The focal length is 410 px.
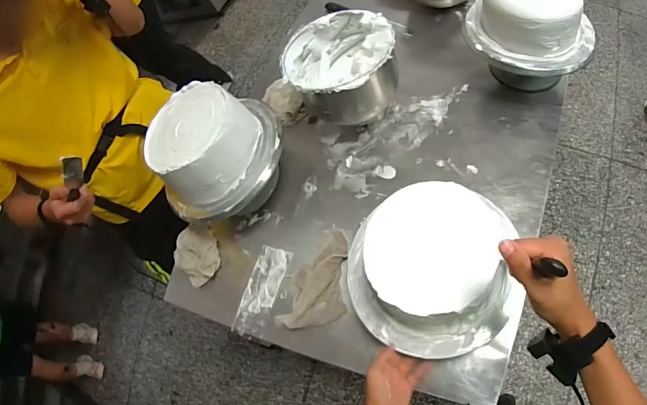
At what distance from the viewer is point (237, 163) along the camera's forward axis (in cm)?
79.1

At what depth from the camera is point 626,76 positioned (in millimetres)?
1496

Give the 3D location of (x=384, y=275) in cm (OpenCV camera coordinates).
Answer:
(8.4, 9.9, 55.4)

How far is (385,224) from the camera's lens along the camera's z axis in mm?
575

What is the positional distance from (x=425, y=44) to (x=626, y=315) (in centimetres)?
116.5

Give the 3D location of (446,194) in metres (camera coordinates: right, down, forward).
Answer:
(0.171, -0.014, 0.564)

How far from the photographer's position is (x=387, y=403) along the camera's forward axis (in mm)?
526

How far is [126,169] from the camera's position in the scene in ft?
3.024

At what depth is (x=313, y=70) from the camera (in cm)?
78.3

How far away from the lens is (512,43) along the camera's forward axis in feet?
2.411

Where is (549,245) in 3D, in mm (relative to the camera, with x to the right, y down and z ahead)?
(218, 36, 358)

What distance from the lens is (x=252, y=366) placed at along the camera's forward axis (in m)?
1.538

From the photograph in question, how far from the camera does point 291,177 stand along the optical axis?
936 millimetres
